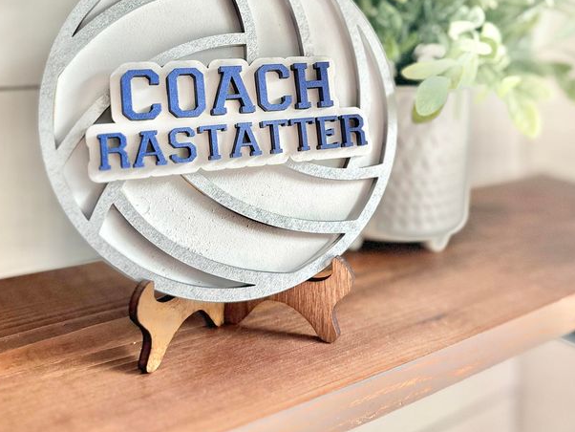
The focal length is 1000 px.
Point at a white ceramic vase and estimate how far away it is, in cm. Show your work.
Position in the image: (426, 177)
Endpoints: (411, 242), (453, 91)
Span in pixels = √((453 - 411)² + (242 - 91)²) = 157 px
Physical span ≈ 8.2 cm
Distance from the camera = focal length × physical span / span in pixels = 1000 × 8.2 / 157 = 52.2 cm
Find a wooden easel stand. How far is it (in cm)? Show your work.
Position in the image: (231, 313)
Endpoints: (138, 325), (350, 291)
Span in pixels = √((350 - 138)² + (325 - 291)²) = 215 px
Physical span ≈ 9.1 cm
Distance from the camera = focal length × physical span / span in pixels = 1000 × 9.1 / 215 = 42.3 cm
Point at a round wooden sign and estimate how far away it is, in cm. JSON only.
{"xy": [217, 119], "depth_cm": 40.5}
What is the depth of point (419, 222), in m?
0.522
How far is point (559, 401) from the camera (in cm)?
69.8
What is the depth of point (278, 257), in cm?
42.4
